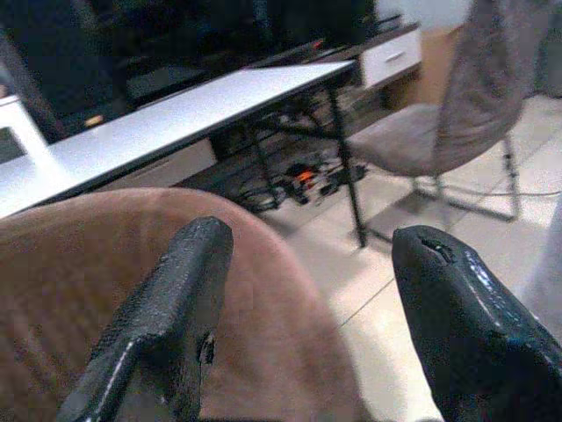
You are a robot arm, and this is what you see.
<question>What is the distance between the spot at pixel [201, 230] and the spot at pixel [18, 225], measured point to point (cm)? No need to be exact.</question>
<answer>64</answer>
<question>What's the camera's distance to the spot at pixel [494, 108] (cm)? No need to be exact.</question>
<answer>95</answer>
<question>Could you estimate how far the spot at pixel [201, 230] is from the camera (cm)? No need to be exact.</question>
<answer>9</answer>
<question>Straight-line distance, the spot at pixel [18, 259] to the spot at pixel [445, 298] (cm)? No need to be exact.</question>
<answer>66</answer>
